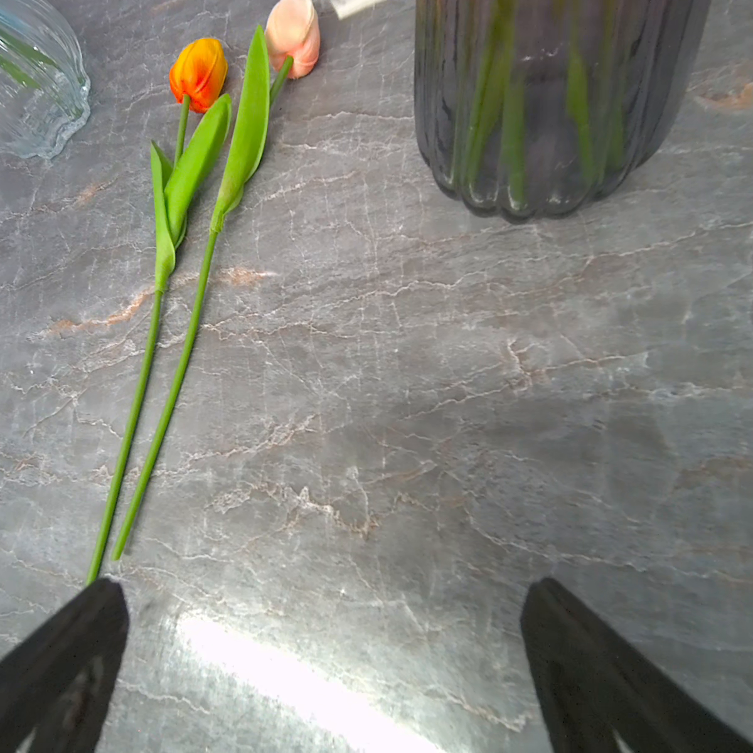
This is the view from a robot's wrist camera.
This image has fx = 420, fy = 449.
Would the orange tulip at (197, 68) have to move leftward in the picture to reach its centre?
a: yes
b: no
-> b
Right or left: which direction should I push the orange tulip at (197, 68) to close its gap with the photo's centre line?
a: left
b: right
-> b
